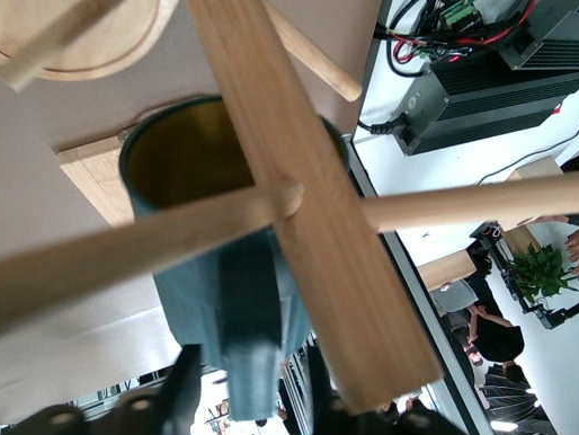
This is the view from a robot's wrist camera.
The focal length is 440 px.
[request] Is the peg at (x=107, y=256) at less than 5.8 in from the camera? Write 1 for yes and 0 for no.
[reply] 1
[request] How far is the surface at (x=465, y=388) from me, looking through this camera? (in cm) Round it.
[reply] 46 cm
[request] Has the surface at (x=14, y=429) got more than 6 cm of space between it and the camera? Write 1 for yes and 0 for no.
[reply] 1
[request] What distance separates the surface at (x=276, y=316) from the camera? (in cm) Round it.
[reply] 12 cm
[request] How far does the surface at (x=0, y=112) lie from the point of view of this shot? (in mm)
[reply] 344 mm
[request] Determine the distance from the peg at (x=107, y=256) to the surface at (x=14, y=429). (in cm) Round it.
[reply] 6 cm
